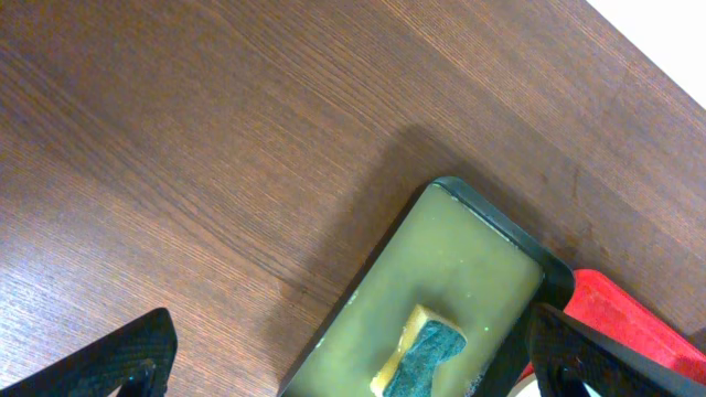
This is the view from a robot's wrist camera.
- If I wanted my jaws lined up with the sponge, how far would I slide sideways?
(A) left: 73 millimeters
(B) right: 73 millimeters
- B
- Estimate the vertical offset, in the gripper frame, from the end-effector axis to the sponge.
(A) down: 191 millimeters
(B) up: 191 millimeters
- A
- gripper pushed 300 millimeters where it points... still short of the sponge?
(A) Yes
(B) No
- B
